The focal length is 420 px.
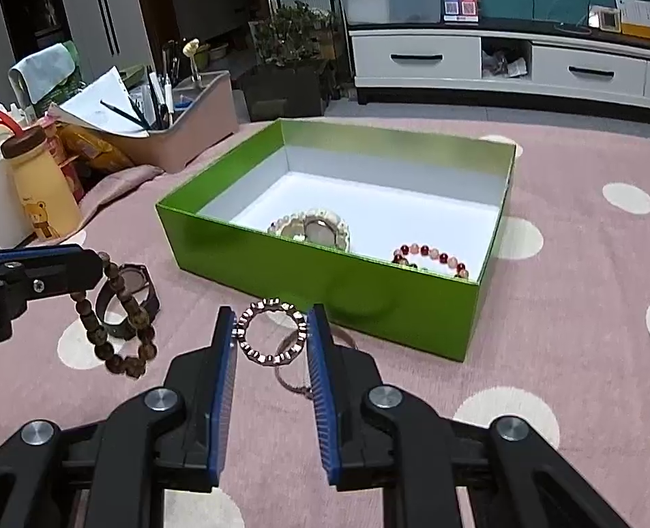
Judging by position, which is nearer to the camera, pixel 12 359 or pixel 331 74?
pixel 12 359

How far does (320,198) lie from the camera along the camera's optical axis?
1.525 feet

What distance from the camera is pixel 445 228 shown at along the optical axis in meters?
0.40

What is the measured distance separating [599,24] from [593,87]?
38.3cm

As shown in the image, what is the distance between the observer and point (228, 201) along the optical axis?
1.424 feet

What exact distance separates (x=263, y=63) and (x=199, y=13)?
1.58 m

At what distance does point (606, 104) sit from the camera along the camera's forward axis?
1.55 m

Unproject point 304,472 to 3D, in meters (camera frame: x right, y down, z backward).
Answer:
(-0.009, 0.126, -0.230)

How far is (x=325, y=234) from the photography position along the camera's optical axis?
37.4 centimetres

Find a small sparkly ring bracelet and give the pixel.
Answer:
(271, 333)

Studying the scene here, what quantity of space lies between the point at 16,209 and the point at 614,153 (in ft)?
2.71

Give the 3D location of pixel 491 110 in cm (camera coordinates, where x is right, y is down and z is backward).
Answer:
(78.7, -68.0, -174.1)

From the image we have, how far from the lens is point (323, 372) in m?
0.10

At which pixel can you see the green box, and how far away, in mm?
(320, 277), 293 mm

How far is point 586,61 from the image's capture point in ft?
4.74

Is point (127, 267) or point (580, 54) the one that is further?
point (580, 54)

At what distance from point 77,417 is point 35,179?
1.012ft

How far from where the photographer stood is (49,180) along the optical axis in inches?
16.64

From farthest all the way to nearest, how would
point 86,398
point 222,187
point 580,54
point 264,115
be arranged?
1. point 264,115
2. point 580,54
3. point 222,187
4. point 86,398
